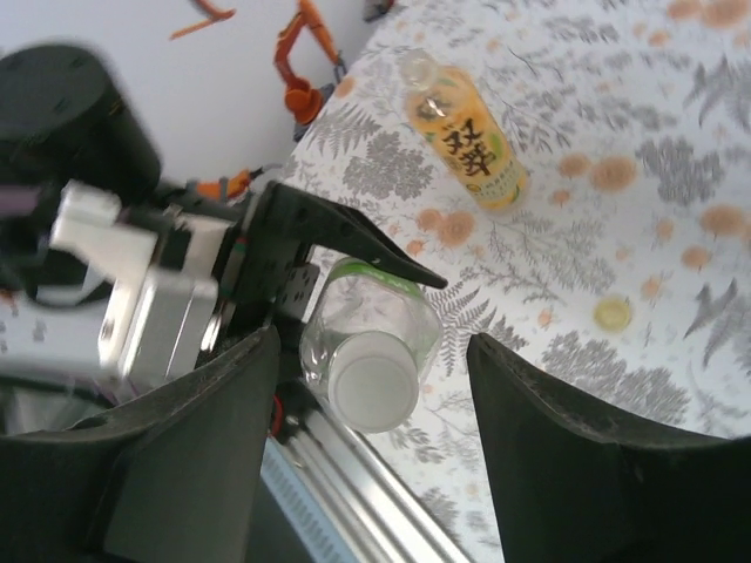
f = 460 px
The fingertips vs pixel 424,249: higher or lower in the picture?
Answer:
lower
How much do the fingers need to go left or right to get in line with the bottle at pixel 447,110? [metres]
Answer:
right: 0.058
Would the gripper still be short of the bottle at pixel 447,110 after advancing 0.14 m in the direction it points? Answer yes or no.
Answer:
yes
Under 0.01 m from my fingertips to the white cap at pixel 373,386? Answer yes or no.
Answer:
no
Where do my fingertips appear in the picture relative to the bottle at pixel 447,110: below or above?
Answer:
below
